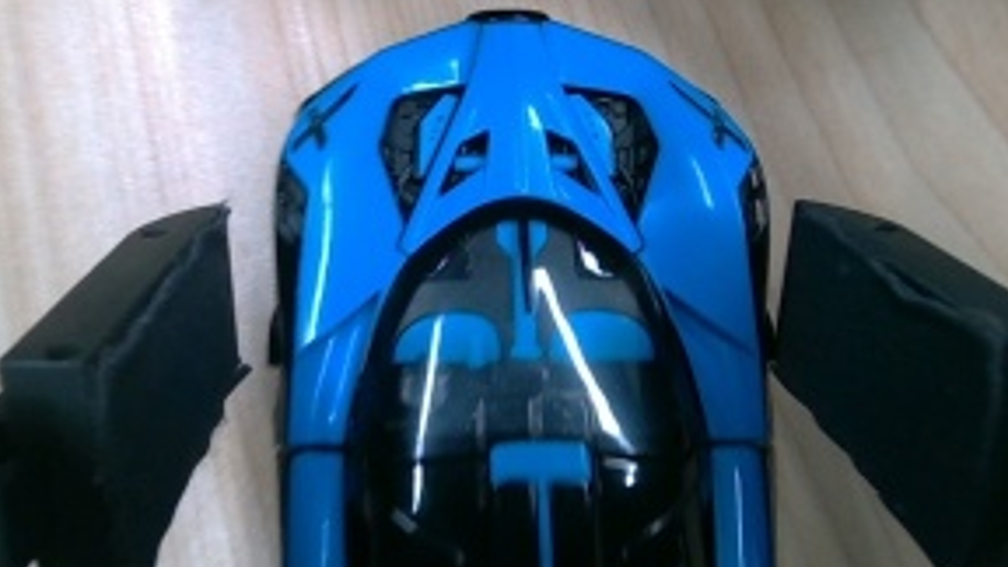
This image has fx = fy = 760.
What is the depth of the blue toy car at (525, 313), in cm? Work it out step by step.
Actual size: about 5.6 cm
Edge pixels: (274, 320), (763, 307)
Size in the image = sqrt((763 - 274)^2 + (320 - 307)^2) = 489 px
Depth = focal length * actual size / size in the image = 760 * 5.6 / 489 = 8.7 cm
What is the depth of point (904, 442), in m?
0.073
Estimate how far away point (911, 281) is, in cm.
7.2
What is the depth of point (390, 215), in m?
0.088
